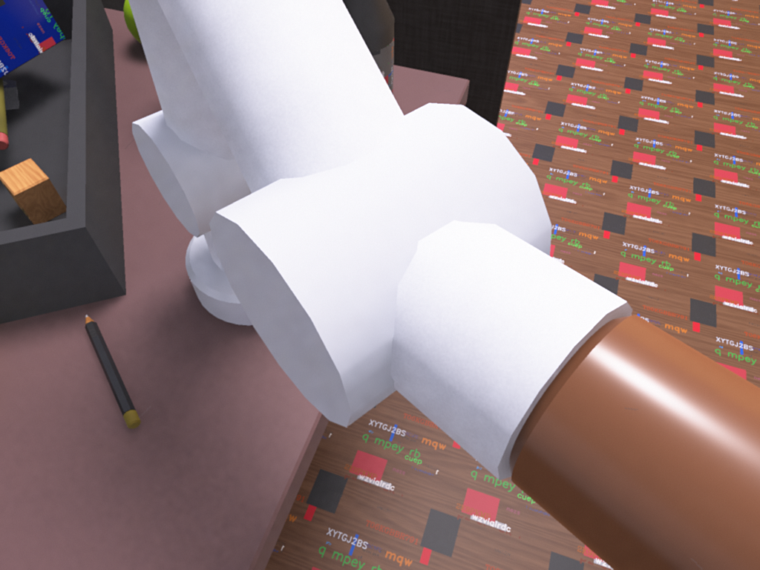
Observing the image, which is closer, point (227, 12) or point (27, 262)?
point (227, 12)

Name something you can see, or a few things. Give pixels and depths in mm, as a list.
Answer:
- block [33, 191]: 446 mm

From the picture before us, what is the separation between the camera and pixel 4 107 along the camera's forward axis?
499 mm

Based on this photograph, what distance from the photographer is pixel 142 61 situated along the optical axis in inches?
24.46

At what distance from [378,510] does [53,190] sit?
0.704 meters

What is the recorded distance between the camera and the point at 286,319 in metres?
0.154

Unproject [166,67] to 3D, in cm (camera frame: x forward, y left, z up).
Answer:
(26.1, 9.8, 10.0)

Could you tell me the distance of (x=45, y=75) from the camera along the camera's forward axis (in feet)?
1.968

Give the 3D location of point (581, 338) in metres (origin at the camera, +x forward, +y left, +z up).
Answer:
(0.124, -0.044, -0.012)

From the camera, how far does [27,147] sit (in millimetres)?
529

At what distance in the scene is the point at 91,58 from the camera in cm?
51.2

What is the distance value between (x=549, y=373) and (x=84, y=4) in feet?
1.989

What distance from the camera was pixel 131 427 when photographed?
1.187 ft

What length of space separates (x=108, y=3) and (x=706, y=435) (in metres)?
1.213

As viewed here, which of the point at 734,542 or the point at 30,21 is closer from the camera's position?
the point at 734,542

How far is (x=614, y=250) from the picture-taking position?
127.6cm

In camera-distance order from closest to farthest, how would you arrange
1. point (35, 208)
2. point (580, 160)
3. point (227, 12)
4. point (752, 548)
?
point (752, 548)
point (227, 12)
point (35, 208)
point (580, 160)

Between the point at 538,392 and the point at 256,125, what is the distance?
0.352 feet
